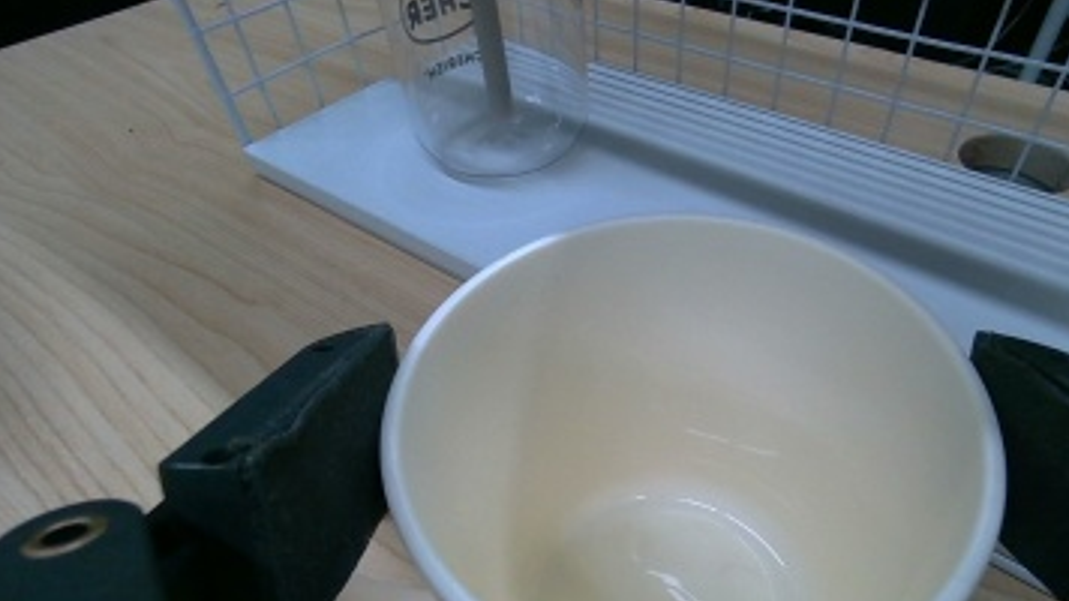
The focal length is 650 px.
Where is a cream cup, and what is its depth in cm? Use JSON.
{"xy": [692, 461], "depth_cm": 14.8}
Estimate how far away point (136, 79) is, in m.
0.367
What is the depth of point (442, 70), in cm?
22.1
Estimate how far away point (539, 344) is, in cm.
11.9
